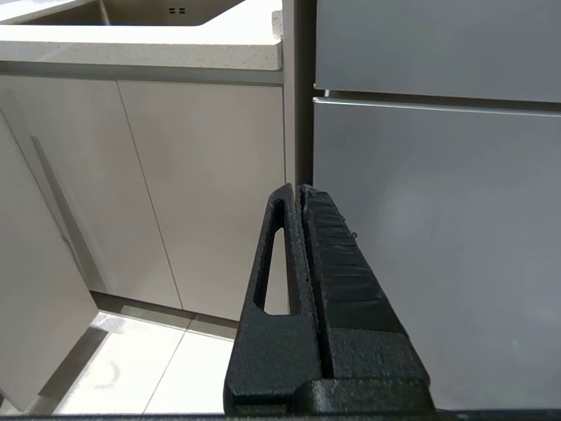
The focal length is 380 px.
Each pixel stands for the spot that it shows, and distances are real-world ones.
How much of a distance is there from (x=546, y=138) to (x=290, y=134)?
34.6cm

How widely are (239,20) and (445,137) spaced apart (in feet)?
1.339

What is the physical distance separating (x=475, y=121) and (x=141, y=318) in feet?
3.160

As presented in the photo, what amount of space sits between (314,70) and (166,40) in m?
0.234

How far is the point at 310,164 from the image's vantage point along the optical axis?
0.685m

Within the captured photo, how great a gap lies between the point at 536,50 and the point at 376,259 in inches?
14.25

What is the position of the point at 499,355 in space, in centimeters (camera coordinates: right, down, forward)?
(39.8, 26.4, 68.4)

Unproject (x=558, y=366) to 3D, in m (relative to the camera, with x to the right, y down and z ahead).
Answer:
(0.485, 0.272, 0.659)

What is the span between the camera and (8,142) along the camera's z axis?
0.681 meters

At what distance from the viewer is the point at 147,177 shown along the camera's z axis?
2.498 ft

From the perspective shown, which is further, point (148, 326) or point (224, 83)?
point (148, 326)

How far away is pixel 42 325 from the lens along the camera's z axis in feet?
2.699

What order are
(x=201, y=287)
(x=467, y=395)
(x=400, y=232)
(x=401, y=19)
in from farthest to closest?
(x=201, y=287) → (x=467, y=395) → (x=400, y=232) → (x=401, y=19)

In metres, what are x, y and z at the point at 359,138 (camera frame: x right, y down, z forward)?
(0.107, -0.097, 0.514)

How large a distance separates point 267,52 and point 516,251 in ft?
1.499

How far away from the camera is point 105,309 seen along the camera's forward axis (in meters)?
1.078

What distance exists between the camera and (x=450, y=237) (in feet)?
1.853

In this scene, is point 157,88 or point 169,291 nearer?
point 157,88

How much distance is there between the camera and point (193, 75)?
603 mm

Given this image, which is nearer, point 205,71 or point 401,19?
point 401,19

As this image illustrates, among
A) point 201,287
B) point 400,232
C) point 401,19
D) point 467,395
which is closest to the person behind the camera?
point 401,19

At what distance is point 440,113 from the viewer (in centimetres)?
46.4

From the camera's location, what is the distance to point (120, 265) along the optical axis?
980 millimetres
